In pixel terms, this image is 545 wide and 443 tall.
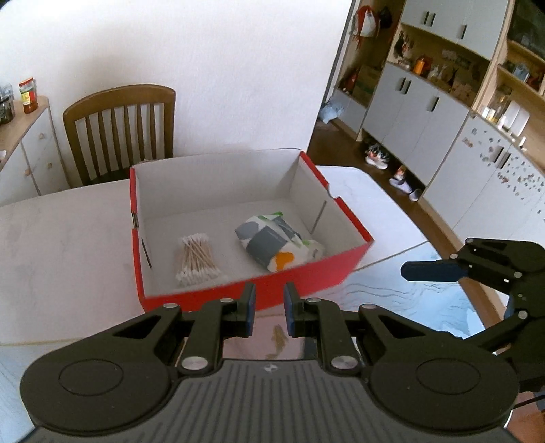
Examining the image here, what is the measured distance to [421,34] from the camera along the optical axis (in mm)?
1545

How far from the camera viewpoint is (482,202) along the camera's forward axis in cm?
142.2

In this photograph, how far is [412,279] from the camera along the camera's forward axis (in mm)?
194

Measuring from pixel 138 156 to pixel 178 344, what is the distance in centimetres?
110.5

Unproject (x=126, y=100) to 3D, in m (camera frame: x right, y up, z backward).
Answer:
(-0.549, 0.483, -0.779)

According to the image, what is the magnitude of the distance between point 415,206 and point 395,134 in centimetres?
71.3

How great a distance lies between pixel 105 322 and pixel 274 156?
1.187 ft

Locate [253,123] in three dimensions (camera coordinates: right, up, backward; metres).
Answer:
(-0.079, 0.500, -1.171)

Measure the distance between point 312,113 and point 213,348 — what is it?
53.59 inches

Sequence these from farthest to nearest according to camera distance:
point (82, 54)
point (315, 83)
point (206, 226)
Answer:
point (315, 83)
point (82, 54)
point (206, 226)

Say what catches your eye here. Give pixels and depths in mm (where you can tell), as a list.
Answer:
- glass-covered patterned mat (409, 292)
- wooden chair (119, 132): 872 mm
- patterned tissue pack (278, 244): 363 mm
- red box (307, 277): 296 mm

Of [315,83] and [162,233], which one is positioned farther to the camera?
[315,83]

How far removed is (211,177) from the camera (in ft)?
1.294

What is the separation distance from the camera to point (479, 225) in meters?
1.474

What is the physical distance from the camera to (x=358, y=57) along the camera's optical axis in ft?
7.629

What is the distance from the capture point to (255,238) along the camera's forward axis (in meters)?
0.375

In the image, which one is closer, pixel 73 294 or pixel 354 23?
pixel 73 294

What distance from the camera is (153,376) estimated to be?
5.0cm
